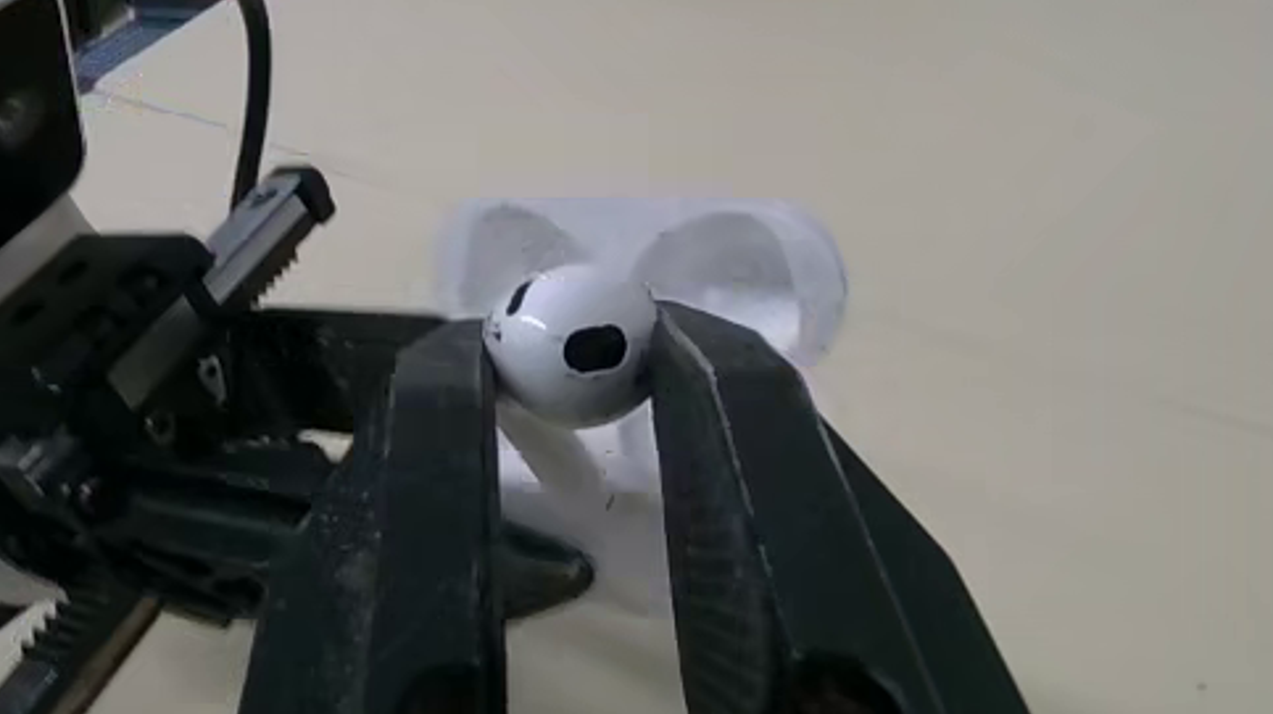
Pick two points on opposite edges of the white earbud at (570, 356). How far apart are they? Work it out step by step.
True size ≈ 1.5 cm
Endpoints: (570, 267), (570, 428)
Size in the image = 428 − 267 = 161 px
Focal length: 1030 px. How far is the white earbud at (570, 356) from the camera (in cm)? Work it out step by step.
Depth = focal length × true size / size in the image = 1030 × 1.5 / 161 = 9.6 cm
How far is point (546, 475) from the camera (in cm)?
11.4
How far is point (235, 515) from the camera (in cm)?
14.5
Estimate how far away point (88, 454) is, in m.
0.153
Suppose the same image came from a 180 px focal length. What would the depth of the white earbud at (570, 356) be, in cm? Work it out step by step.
Depth = focal length × true size / size in the image = 180 × 1.5 / 161 = 1.7 cm
